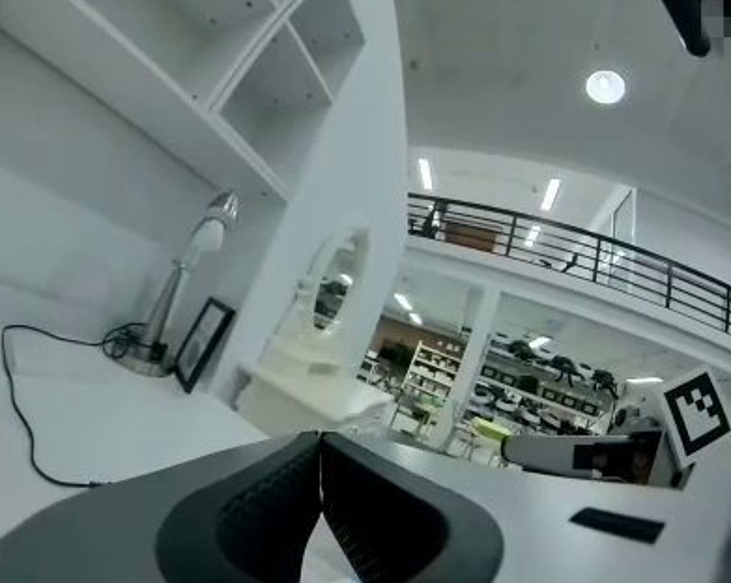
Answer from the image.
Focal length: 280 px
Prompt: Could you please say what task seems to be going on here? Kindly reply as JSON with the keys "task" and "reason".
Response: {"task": "unclear", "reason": "The gripper is over a white surface, but no clear action can be seen."}

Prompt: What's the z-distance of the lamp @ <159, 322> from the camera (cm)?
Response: 51.5

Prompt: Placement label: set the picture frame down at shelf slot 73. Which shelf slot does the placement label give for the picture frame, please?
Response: The label gives shelf slot 73.

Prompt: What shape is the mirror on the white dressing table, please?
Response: Oval

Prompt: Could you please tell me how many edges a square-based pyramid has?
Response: Eight edges

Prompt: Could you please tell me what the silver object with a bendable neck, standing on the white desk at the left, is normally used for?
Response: Lighting up a desk

